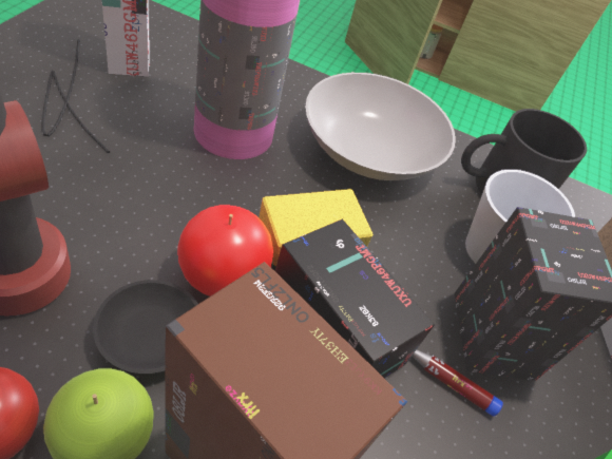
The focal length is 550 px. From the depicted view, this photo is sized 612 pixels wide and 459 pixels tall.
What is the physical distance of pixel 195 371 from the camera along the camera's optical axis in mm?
250

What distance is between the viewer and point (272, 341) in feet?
0.839

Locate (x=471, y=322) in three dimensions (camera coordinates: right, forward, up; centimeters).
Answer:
(14.5, 47.9, -8.1)

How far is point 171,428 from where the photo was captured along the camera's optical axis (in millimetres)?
336

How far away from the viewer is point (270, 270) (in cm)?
28.2

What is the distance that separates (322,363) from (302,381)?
0.044ft

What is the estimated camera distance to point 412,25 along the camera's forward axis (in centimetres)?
206.5

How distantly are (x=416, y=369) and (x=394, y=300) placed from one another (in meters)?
0.082

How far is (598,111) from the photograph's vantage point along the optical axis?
8.242ft

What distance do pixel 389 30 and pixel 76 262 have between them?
6.461 ft

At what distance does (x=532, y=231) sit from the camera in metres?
0.416

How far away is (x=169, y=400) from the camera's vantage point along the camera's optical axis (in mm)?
308

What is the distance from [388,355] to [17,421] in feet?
0.807

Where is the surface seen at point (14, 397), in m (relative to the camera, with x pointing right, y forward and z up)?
(-0.181, 0.337, -0.104)

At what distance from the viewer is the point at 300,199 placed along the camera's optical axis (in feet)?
1.683

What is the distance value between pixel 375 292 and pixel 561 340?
0.496ft

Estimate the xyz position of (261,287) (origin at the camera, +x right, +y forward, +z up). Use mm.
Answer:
(-22, 274, -29)
